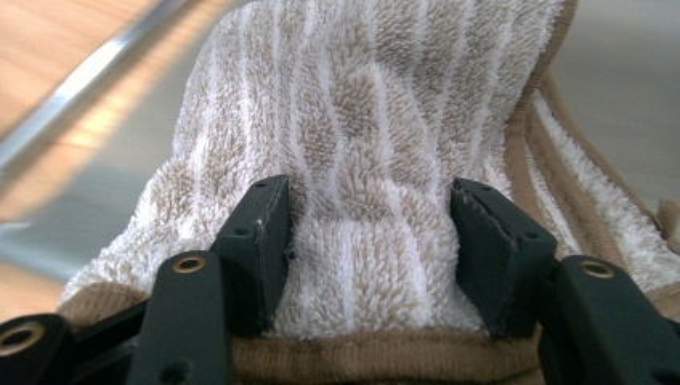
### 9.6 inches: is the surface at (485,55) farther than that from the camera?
No.

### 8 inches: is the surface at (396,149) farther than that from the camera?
No.

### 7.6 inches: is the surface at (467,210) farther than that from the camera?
No.

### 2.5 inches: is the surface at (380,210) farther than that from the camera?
Yes.

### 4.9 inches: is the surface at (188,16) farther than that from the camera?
Yes.

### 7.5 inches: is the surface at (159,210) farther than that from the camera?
No.

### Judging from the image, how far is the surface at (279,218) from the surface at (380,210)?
Somewhere around 1.0 inches.

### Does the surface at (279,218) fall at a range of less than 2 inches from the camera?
No.

